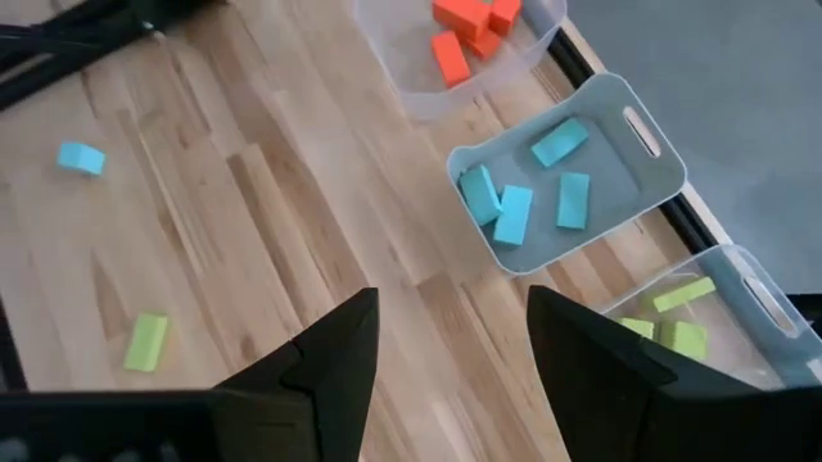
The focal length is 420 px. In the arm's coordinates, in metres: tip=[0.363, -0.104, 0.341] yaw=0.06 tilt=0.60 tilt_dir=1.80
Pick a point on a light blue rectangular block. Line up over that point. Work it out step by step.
Light blue rectangular block: at (574, 181)
Where the gripper would land: (465, 323)
Offset right in the image: about 0.121 m
Offset up in the image: about 0.151 m
Image right, in the arm's axes = (cos(yaw), sin(yaw)) = (cos(0.06), sin(0.06)) = (0.998, 0.060)
Image up, in the arm's axes = (-sin(yaw), cos(yaw)) = (-0.060, 0.998)
Move = offset right * image right + offset up * image up = 0.121 * (0.998, 0.060) + 0.151 * (-0.060, 0.998) = (0.112, 0.158) m
Target = tip + move = (0.363, -0.104) + (0.112, 0.158) = (0.475, 0.054) m
Distance to move = sqrt(0.112^2 + 0.158^2) = 0.194 m
Already lined up (within 0.02 m)? 0.194 >= 0.02, so no
